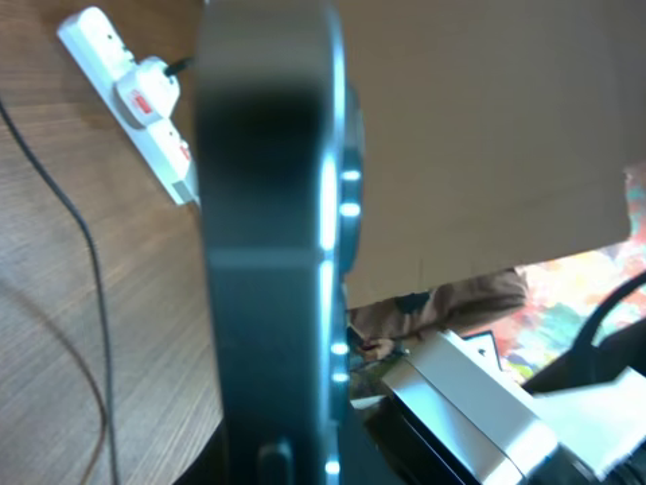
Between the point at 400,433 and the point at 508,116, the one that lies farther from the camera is the point at 508,116.
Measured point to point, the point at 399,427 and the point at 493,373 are 60 mm apart.
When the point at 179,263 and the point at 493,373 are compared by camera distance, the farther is the point at 179,263.
